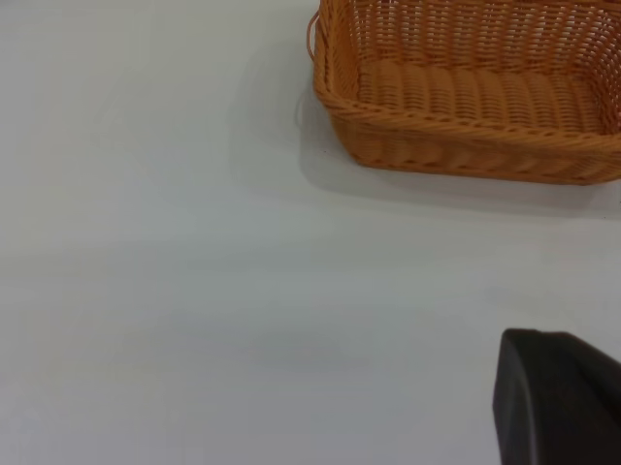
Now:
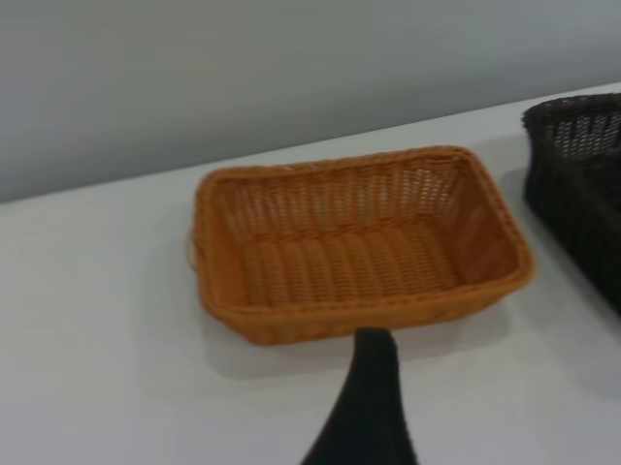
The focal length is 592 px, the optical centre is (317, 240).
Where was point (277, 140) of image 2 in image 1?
out of view
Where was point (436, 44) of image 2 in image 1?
out of view
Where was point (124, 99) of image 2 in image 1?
out of view
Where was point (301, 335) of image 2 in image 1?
[411, 158]
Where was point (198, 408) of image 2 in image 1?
[284, 208]
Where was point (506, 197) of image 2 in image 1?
out of view
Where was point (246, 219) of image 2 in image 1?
[373, 28]
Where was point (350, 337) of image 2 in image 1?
[462, 178]
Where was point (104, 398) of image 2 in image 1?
[189, 176]
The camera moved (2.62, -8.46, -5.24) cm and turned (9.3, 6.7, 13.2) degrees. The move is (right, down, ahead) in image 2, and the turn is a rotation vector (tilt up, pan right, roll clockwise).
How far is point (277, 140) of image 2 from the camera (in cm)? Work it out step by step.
Match in image 1: out of view, so can't triangulate
Depth: about 83.4 cm
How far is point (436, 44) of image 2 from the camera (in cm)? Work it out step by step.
Match in image 1: out of view, so can't triangulate
Depth: about 78.9 cm
